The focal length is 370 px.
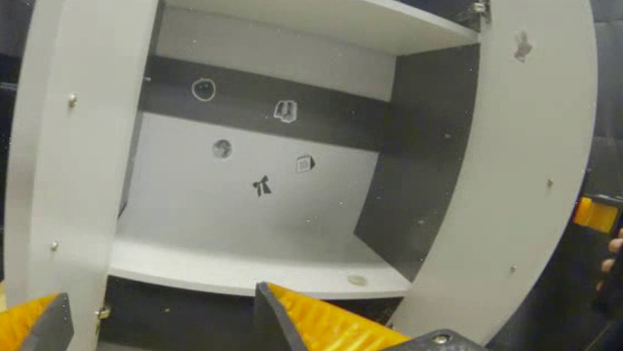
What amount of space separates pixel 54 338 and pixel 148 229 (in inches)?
19.39

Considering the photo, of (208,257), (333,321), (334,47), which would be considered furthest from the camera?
(334,47)

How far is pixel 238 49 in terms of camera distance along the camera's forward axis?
632 millimetres

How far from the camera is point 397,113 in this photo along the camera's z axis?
2.377 ft

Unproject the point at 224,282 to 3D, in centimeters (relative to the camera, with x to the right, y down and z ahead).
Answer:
(-10.6, 16.7, 46.4)

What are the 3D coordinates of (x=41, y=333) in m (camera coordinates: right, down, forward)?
(-0.083, 0.070, 0.089)

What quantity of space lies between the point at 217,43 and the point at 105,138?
0.455 m

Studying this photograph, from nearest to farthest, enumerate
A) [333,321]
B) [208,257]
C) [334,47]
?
1. [333,321]
2. [208,257]
3. [334,47]

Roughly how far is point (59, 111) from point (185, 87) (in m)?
0.519

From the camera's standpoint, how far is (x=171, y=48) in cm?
59.2

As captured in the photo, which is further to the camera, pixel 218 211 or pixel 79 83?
pixel 218 211

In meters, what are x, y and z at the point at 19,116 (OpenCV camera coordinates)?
(-0.124, -0.026, 0.114)

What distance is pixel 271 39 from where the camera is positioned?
0.646 metres

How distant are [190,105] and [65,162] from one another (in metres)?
0.500

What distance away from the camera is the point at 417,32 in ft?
1.733

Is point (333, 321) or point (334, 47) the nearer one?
point (333, 321)

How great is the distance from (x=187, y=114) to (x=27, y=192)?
1.769 ft

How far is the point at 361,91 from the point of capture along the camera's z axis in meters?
0.727

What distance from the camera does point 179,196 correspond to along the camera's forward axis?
0.665m

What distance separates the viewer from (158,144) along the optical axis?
63.0cm

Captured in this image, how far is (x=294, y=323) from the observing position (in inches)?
4.92

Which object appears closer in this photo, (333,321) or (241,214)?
(333,321)

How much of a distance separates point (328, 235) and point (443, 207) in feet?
0.942
